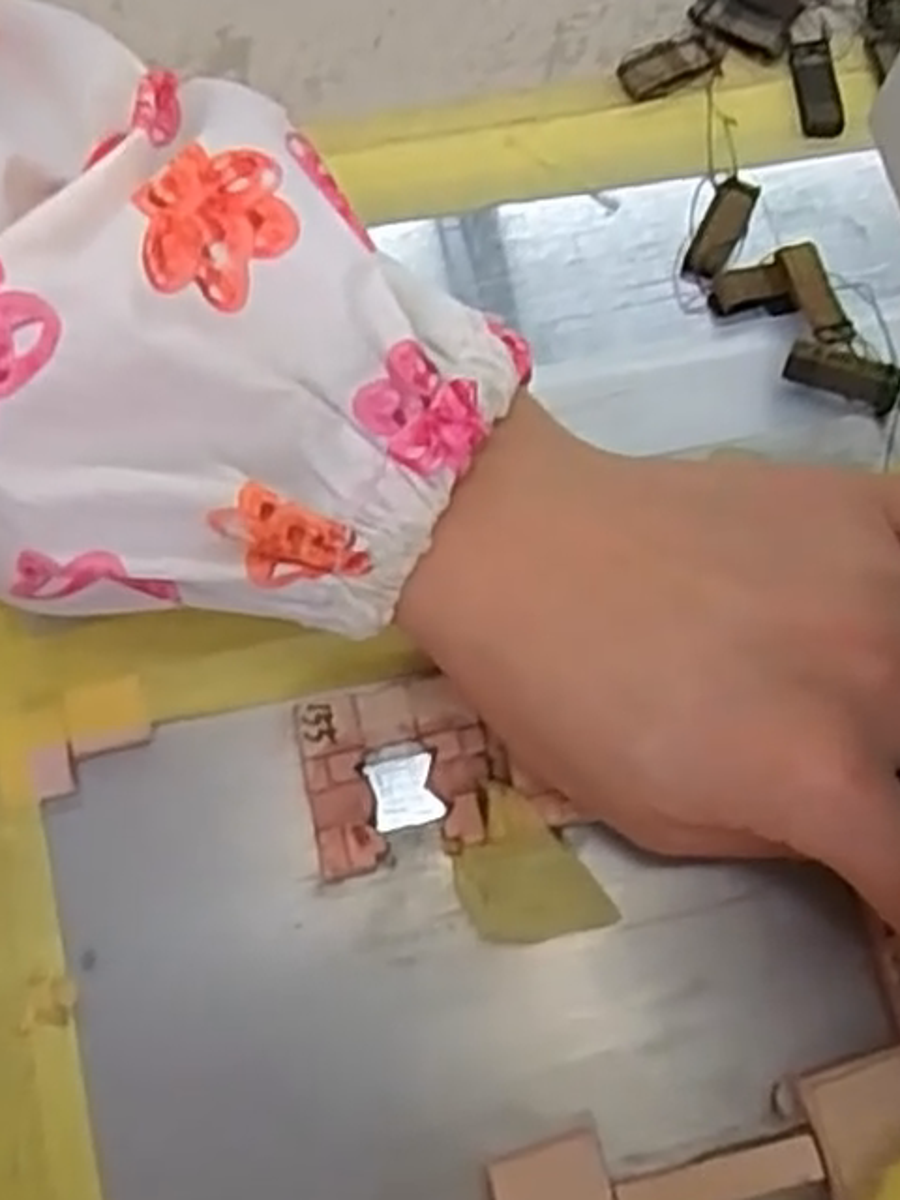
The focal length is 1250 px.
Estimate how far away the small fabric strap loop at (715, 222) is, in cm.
30.0
